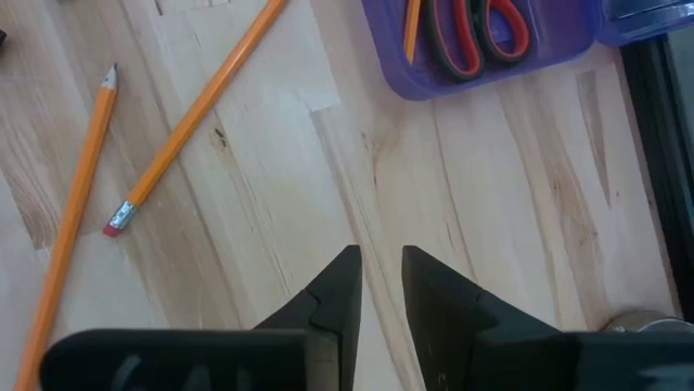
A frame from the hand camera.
Were the scissors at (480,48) exchanged with an item placed at the very middle of the picture, in which direction, right or left, would the scissors be carried?
=> left
Nudging the scissors sideways with fingers on its left side in the camera's view: toward the gripper or away from the gripper?
=> away from the gripper
